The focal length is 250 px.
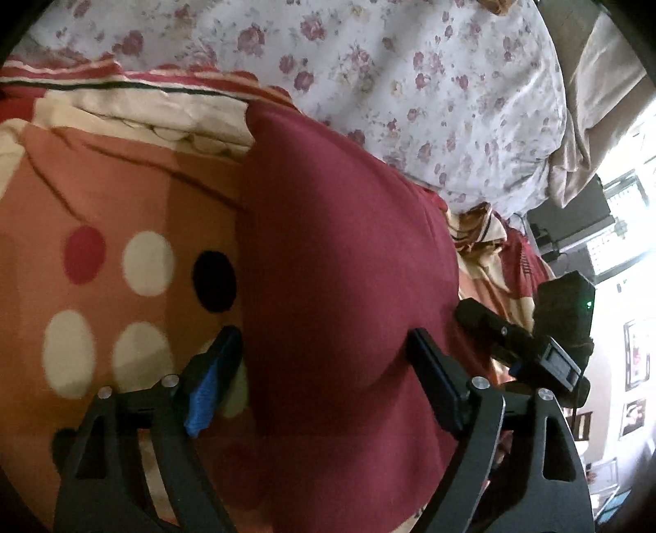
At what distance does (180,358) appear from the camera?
0.095 m

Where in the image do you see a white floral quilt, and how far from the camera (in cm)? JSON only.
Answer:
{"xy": [410, 74], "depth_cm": 22.0}

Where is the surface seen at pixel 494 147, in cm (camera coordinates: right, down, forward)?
(33.8, -24.2, 37.6)

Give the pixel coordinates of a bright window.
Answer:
(627, 230)

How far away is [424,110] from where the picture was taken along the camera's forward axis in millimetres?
261

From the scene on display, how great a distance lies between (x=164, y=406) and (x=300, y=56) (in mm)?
268

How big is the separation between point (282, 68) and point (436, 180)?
27.4 centimetres

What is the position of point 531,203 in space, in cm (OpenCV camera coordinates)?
(66.7, -21.2, 59.1)

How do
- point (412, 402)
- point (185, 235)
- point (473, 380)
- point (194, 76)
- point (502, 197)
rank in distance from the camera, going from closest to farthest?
point (473, 380) → point (412, 402) → point (185, 235) → point (194, 76) → point (502, 197)

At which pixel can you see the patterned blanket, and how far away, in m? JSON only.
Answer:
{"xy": [115, 197], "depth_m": 0.103}

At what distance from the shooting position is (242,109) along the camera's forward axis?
18.1cm

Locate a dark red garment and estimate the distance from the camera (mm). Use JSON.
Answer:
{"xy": [340, 263], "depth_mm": 106}

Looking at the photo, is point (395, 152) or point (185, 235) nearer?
point (185, 235)

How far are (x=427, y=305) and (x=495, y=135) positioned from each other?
448 millimetres

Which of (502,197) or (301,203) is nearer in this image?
(301,203)

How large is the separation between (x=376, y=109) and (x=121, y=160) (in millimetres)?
252

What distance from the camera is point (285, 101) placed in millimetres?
186

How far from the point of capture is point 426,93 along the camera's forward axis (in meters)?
0.246

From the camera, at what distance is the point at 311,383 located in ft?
0.299

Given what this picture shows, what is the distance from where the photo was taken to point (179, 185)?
138 mm

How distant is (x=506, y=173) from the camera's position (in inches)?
17.07
